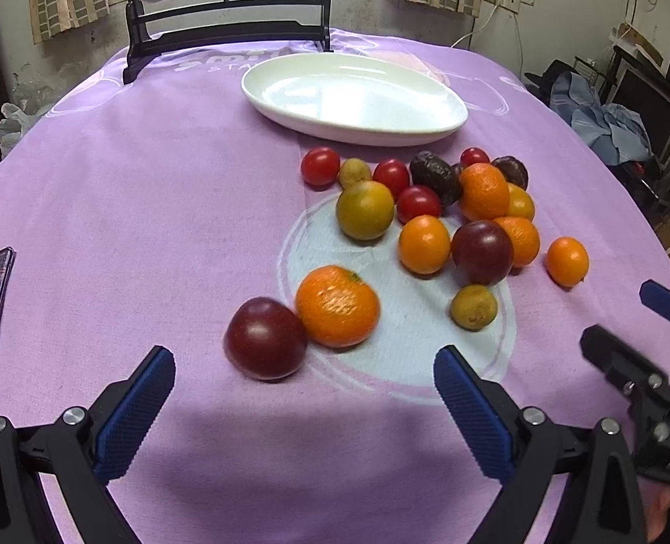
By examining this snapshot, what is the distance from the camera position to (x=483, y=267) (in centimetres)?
16.8

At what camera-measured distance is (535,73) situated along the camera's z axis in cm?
102.4

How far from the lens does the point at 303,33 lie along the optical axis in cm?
43.3

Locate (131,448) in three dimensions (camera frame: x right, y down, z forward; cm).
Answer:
(-5.5, 5.0, 6.5)

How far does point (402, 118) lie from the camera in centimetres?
32.1

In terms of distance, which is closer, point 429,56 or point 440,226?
point 440,226

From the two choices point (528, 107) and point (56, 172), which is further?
point (528, 107)

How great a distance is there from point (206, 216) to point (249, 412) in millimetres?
140

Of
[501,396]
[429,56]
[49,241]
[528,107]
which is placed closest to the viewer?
[501,396]

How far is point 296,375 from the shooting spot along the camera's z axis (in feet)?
0.505

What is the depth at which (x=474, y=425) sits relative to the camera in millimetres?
81

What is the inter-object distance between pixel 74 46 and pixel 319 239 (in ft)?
4.584

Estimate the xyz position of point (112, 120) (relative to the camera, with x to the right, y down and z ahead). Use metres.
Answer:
(-0.267, -0.185, 0.283)

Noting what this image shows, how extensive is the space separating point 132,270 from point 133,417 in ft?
0.455

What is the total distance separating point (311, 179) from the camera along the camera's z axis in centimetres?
23.0

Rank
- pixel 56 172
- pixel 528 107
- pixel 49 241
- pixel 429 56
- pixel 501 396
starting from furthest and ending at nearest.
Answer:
1. pixel 429 56
2. pixel 528 107
3. pixel 56 172
4. pixel 49 241
5. pixel 501 396

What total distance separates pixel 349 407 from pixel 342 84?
38.1 cm

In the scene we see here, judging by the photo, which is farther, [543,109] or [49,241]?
[543,109]

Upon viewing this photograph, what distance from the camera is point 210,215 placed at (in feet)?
0.698

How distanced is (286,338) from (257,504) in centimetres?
8.2

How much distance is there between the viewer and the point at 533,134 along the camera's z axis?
1.195 feet

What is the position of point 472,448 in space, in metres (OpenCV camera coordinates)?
(0.043, 0.053, 0.079)

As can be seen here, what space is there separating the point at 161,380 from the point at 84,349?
102 millimetres
